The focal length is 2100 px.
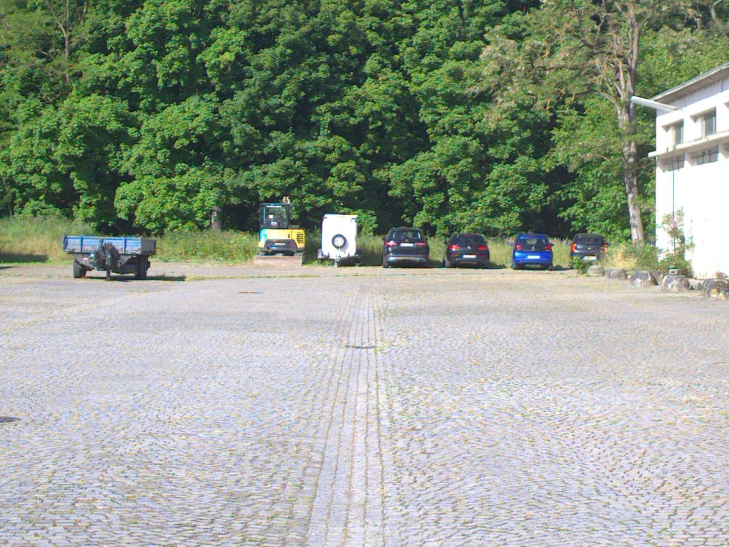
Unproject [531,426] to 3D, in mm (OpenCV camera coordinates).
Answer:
(1295, 1176, 16311)

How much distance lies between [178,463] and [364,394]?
6.44 metres

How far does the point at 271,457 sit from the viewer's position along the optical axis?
14124 mm

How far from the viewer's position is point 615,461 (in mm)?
13730

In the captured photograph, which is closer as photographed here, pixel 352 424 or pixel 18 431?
pixel 18 431

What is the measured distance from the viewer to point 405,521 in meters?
11.3

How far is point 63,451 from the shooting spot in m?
14.3

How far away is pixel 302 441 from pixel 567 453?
2139 millimetres

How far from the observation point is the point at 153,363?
77.8 feet

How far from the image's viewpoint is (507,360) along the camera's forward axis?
978 inches

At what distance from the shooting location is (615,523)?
1090 cm

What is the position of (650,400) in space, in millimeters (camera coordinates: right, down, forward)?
(2487, 1100, 18323)

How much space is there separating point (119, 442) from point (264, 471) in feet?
5.78

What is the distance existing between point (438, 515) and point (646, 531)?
129 cm

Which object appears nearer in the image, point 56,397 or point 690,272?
point 56,397

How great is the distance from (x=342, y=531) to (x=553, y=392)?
8.82 metres

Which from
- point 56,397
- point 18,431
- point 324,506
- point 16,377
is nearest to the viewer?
point 324,506

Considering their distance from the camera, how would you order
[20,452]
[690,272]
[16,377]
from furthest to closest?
[690,272] > [16,377] > [20,452]

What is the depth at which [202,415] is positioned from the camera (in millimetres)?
17197

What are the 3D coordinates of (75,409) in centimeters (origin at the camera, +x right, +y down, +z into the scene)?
(-241, 112, 1752)

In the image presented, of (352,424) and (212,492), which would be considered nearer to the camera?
(212,492)

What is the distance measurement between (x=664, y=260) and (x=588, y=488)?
50572mm

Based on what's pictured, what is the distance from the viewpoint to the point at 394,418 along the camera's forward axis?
17.4 m
